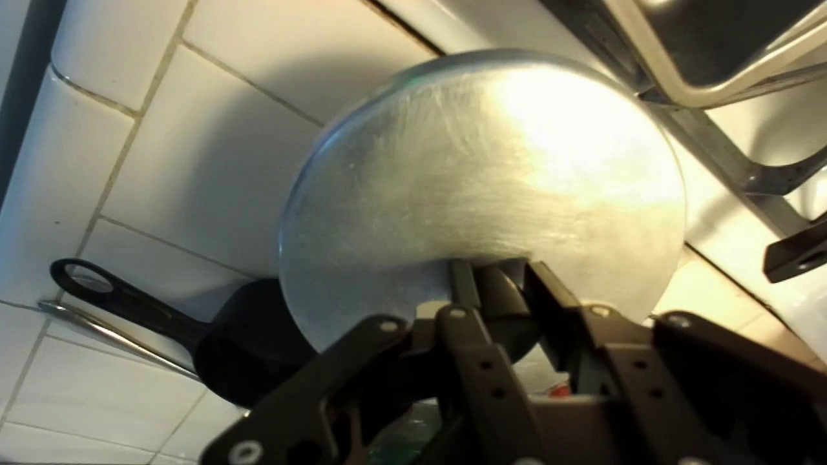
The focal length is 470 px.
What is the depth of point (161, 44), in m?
0.203
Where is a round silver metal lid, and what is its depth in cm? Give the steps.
Location: (498, 160)
Edges: (284, 211), (680, 175)
Size in the image = √((680 − 284)² + (211 − 175)²) = 398 px
Actual size ≈ 13.2 cm
Depth = focal length × actual size ÷ size in the image = 470 × 13.2 ÷ 398 = 15.6 cm
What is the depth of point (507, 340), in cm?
14.7
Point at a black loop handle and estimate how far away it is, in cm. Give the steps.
Location: (127, 302)
Edges: (120, 316), (134, 287)
Size in the image = √((134 − 120)² + (316 − 287)²) = 32 px
Actual size ≈ 1.7 cm
Depth = focal length × actual size ÷ size in the image = 470 × 1.7 ÷ 32 = 25.0 cm
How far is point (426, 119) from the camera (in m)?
0.140
